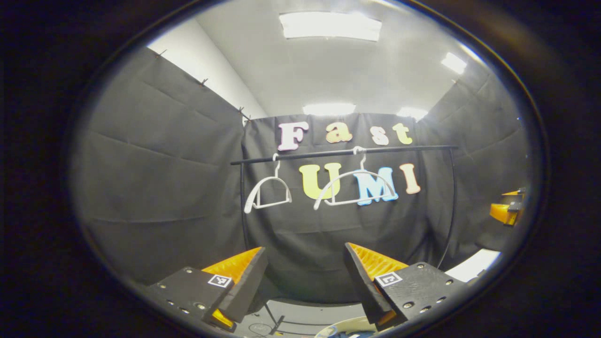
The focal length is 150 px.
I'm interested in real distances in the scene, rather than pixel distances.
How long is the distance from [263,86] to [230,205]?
2.30 m

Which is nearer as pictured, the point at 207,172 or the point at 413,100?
the point at 207,172

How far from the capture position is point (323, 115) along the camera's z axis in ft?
4.62

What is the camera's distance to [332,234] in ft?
3.16

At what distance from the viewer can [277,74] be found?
1.89 metres

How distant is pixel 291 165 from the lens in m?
1.25

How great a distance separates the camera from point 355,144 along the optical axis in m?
1.26

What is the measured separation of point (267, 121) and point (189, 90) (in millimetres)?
859

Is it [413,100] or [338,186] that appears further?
[413,100]

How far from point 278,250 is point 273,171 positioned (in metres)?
0.72

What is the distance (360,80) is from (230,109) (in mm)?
2170

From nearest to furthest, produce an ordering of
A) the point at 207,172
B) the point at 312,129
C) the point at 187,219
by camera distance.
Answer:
1. the point at 187,219
2. the point at 207,172
3. the point at 312,129

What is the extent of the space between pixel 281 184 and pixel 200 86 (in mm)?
1136

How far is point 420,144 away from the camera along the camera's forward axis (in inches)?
45.96

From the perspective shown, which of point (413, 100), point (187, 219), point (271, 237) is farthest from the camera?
point (413, 100)

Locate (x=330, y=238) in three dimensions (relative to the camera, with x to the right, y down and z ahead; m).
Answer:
(0.209, 0.545, 0.954)

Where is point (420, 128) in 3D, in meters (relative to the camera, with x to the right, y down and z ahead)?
(1.271, -0.510, 1.159)

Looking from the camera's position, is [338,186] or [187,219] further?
[338,186]

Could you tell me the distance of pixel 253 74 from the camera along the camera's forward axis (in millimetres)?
1807

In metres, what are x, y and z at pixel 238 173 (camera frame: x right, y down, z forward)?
(-0.521, 0.027, 1.182)

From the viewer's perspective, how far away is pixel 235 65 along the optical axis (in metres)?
1.51

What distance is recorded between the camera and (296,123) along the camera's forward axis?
137.7cm

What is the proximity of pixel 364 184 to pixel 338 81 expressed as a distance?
2.11 metres
